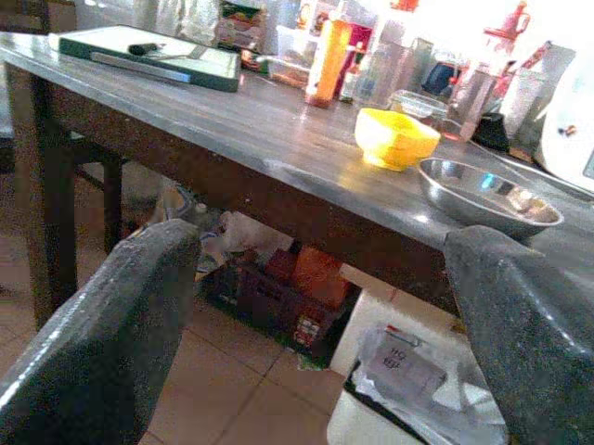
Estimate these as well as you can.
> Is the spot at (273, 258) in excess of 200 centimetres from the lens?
No
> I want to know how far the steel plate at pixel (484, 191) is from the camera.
About 44.5 centimetres
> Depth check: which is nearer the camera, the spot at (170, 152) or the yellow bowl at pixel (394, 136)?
The yellow bowl at pixel (394, 136)
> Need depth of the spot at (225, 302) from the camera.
About 114.9 centimetres
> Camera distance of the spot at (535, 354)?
About 6.4 centimetres
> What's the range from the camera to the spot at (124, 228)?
About 121.7 centimetres
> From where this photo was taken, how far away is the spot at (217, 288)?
About 115.1 centimetres
